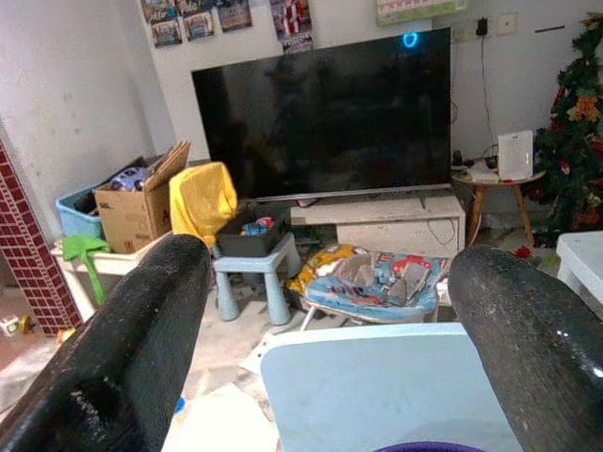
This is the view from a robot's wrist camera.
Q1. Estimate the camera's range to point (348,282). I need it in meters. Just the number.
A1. 1.24

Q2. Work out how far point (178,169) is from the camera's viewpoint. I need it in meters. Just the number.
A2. 1.54

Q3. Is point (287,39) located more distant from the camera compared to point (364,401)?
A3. yep

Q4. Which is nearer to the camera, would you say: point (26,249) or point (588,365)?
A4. point (588,365)

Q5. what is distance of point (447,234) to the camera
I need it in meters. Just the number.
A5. 1.59

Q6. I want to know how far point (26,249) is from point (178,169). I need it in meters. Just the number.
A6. 0.64

